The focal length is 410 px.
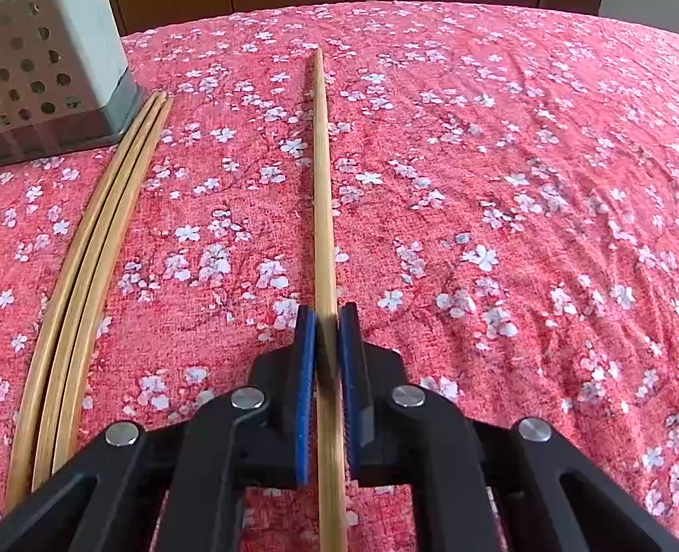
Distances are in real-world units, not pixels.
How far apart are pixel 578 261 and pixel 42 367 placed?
20.7 cm

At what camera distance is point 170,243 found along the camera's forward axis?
15.2cm

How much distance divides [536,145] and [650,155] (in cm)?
8.2

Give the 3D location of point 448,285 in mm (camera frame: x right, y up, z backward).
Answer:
(38, -4, -139)

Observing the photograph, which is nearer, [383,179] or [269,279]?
[269,279]

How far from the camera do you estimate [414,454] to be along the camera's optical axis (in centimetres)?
7.0

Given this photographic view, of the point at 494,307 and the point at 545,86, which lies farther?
the point at 545,86

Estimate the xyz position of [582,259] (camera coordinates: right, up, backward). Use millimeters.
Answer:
(97, 4, -143)

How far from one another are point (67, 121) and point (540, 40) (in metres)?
0.332

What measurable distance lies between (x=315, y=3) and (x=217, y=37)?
1118mm

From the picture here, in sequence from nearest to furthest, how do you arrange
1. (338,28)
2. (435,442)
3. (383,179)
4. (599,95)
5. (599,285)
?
(435,442), (599,285), (383,179), (599,95), (338,28)

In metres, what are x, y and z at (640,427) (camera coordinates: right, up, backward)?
(0.102, -0.056, -0.105)

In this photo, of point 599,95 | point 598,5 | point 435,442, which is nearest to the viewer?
point 435,442

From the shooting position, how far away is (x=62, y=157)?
7.29 inches

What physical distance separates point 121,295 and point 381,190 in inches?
4.41

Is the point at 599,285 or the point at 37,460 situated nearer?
the point at 37,460

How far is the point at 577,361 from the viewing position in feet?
0.393

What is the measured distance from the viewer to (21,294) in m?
0.137

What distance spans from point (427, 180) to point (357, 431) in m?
0.122

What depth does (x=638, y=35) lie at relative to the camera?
28.6 centimetres

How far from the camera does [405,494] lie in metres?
0.104

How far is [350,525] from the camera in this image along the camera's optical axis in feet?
0.327

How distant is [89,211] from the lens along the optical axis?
15.6cm
